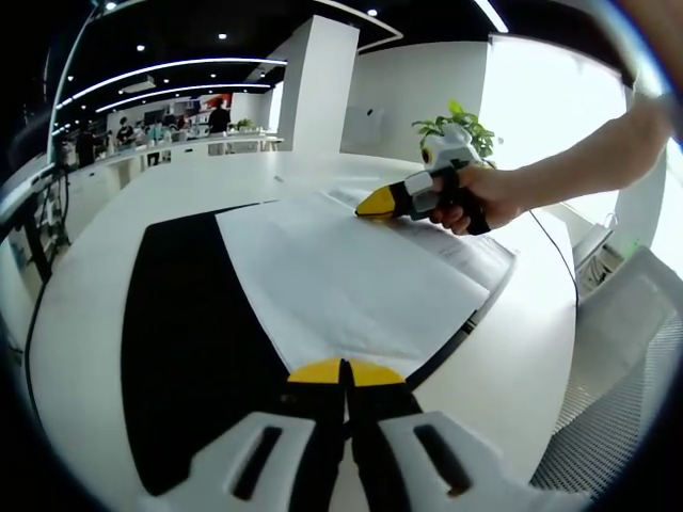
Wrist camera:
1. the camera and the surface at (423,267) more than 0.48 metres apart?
No
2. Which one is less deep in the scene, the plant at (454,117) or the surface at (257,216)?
The nearer one is the surface at (257,216).
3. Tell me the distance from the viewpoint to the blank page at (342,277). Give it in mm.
It's 190 millimetres away.
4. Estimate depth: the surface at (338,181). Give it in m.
Roughly 0.509 metres.
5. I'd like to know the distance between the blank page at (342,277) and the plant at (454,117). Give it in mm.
roughly 939 millimetres
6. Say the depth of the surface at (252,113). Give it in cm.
546.8 centimetres from the camera.
